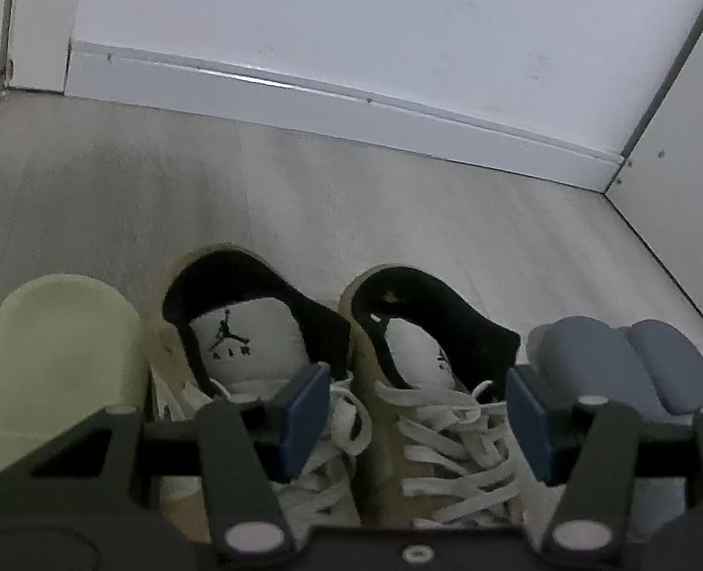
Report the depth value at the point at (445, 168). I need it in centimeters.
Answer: 62.6
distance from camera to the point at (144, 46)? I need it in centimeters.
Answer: 49.1
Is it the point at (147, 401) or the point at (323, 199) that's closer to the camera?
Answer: point at (147, 401)
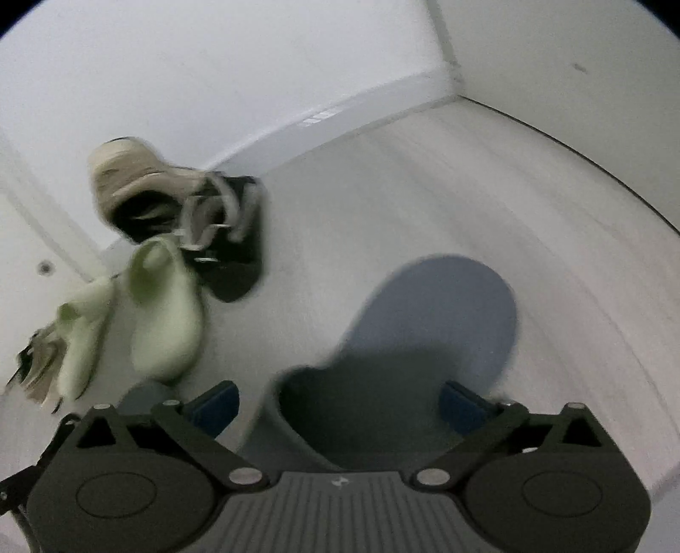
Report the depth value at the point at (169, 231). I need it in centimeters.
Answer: 32.9
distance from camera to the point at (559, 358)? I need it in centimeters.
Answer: 15.9
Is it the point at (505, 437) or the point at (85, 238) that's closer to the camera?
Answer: point at (505, 437)
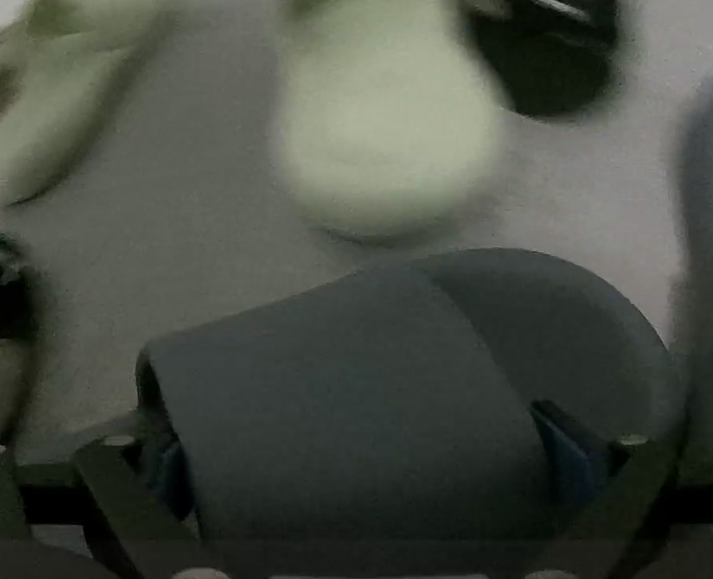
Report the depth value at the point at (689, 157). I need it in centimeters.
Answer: 21.0
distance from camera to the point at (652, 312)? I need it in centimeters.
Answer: 18.7
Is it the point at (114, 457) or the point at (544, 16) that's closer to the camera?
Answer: point at (114, 457)
